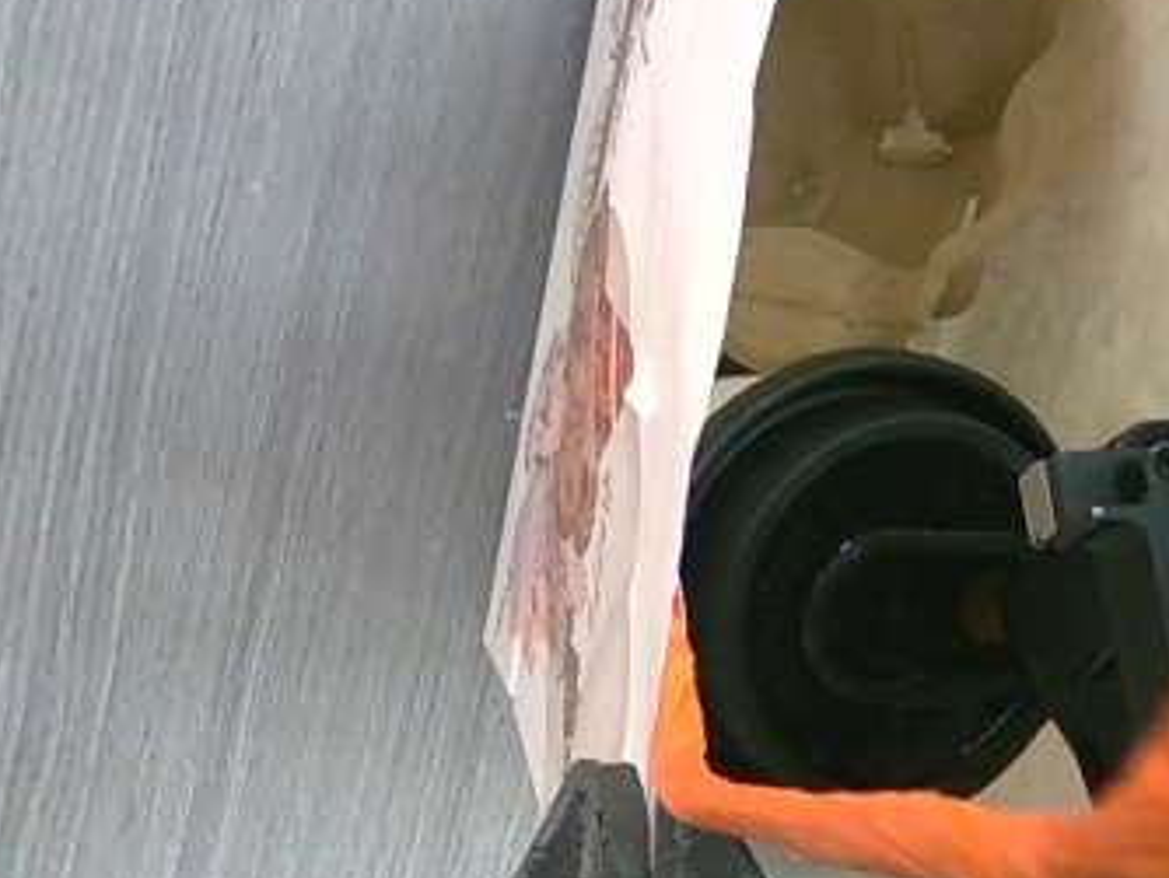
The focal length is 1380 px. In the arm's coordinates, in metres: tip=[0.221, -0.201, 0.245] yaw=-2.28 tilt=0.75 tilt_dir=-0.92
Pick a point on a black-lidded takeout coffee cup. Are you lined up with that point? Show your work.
Black-lidded takeout coffee cup: at (831, 568)
Going straight down, the gripper lands at: (490, 570)
Error right in the image ≈ 0.047 m
Error up in the image ≈ 0.015 m
Image right, in the arm's axes = (cos(yaw), sin(yaw)) = (cos(-2.28), sin(-2.28)) = (-0.651, -0.759)
Image up, in the arm's axes = (-sin(yaw), cos(yaw)) = (0.759, -0.651)
Move = error right × image right + error up × image up = 0.047 × (-0.651, -0.759) + 0.015 × (0.759, -0.651) = (-0.019, -0.045) m
New position = tip + move = (0.221, -0.201) + (-0.019, -0.045) = (0.202, -0.246) m
Length of the move = √((-0.019)² + (-0.045)²) = 0.049 m
Lined up (within 0.02 m)? 0.049 ≥ 0.02, so no
